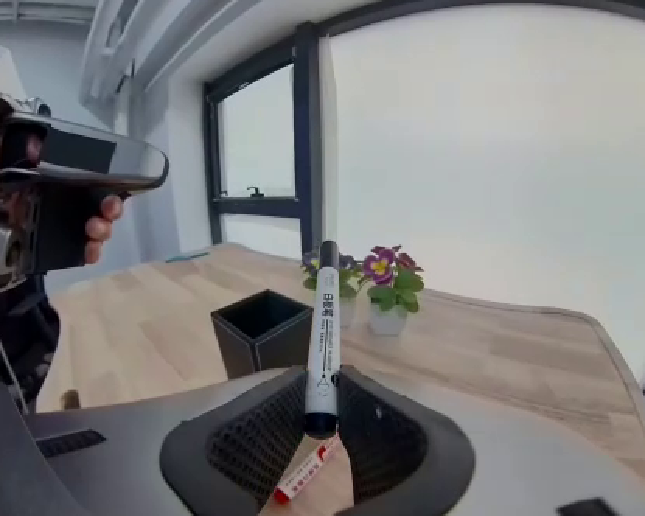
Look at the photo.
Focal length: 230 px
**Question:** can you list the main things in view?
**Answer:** two markers, black square container, potted flowers, table, window, gripper, a hand holding a device

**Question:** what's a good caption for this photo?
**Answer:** a gripper holds a marker upright above a wooden table by a window.

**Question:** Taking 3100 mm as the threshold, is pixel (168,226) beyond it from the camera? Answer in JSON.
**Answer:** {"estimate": false}

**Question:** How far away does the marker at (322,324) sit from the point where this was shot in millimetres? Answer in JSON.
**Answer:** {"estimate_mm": 128}

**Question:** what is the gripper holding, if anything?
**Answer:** a white marker with black ends

